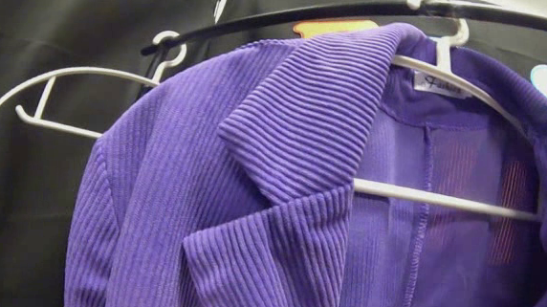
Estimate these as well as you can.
How far is point (98, 84) from where the picture was taken, in mm? Reply in plain English.
That's 576 millimeters.
Check if the black rail located at (345, 12) is closer to camera than point (300, 169).
No
Point (116, 37) — depth, in mm? Reply in plain English.
Looks like 600 millimeters.
Which one's further back, point (120, 104) or point (99, 35)? Reply in plain English.
Point (120, 104), I'd say.
